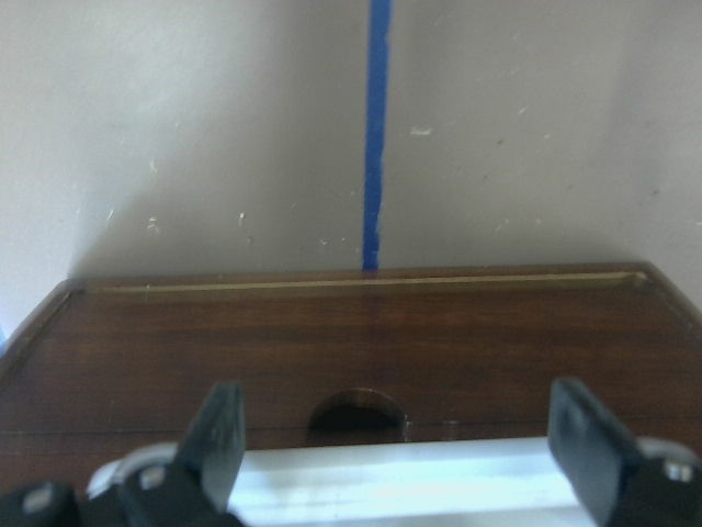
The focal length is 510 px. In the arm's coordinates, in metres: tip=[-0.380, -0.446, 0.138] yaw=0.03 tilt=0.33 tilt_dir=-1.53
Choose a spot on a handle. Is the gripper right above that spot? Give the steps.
Handle: at (384, 483)
Spot straight below the gripper: (383, 199)
Gap right in the image ≈ -0.003 m
Gap up in the image ≈ -0.070 m
Image right, in the arm's axes = (cos(yaw), sin(yaw)) = (cos(0.03), sin(0.03)) = (1.000, 0.030)
Image up, in the arm's axes = (-sin(yaw), cos(yaw)) = (-0.030, 1.000)
Move = gap right · image right + gap up · image up = -0.003 · (1.000, 0.030) + (-0.070) · (-0.030, 1.000) = (-0.001, -0.070) m
Goal = tip + move = (-0.380, -0.446) + (-0.001, -0.070) = (-0.381, -0.516) m
Length of the move = √((-0.001)² + (-0.070)²) = 0.070 m
Lined up (within 0.02 m)? 0.070 ≥ 0.02, so no
